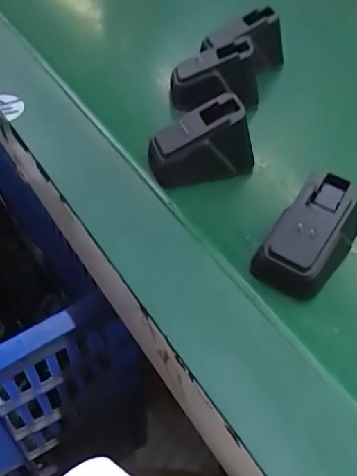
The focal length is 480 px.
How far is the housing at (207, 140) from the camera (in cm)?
31.7
